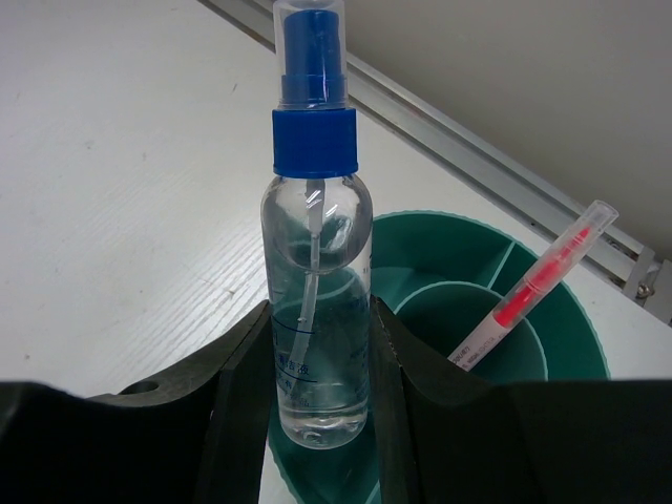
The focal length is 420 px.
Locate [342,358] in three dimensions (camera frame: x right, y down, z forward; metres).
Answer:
(0.001, 0.031, 0.126)

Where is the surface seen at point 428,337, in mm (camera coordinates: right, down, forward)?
(43, 39, 197)

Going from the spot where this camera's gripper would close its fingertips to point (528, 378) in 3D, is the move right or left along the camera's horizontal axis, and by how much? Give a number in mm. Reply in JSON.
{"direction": "right", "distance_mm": 77}

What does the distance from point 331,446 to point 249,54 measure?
0.324 m

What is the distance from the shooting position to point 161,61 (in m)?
0.337

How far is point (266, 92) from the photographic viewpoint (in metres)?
0.335

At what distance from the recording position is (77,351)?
0.813ft

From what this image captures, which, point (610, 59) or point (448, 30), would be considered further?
point (448, 30)

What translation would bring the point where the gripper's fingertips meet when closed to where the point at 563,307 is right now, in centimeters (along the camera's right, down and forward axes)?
(10.6, 0.4, 3.6)

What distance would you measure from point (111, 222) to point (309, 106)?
0.233 meters

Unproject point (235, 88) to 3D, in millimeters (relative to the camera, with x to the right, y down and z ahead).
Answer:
(-83, -134, 333)

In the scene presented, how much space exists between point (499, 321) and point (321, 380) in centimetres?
6.9

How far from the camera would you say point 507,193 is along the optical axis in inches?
13.50

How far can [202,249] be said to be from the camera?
28.0cm

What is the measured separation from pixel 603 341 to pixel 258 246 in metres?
0.245

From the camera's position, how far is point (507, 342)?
0.533ft

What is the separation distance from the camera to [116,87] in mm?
323

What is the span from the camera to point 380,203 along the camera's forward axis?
1.005 ft

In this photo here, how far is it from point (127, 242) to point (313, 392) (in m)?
0.206

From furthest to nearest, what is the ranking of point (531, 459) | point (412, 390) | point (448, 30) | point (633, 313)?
1. point (448, 30)
2. point (633, 313)
3. point (412, 390)
4. point (531, 459)

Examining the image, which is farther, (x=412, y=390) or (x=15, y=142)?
(x=15, y=142)

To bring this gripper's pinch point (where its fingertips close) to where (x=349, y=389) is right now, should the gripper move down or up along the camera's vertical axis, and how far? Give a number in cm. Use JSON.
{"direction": "down", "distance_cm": 2.3}

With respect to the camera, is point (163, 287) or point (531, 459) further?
point (163, 287)

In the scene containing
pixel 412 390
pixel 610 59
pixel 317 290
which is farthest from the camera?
pixel 610 59

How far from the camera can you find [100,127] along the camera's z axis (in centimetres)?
30.8

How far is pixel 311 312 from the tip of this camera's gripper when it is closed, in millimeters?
32

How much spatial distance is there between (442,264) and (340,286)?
12.9 cm
